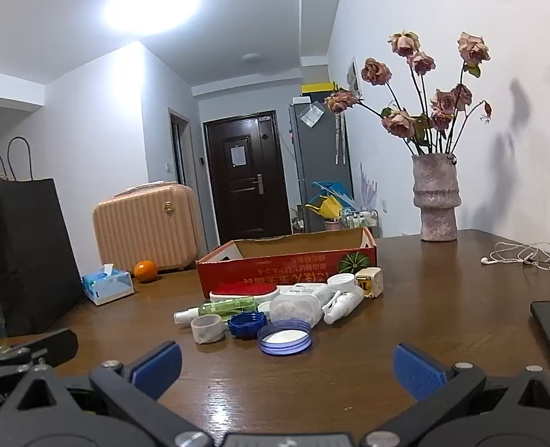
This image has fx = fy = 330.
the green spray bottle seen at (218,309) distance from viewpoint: 47.4cm
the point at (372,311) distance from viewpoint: 44.4cm
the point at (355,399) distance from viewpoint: 25.5cm
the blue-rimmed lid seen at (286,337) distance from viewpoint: 38.9cm
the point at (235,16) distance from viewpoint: 286.4cm
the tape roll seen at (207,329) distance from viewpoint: 41.3cm
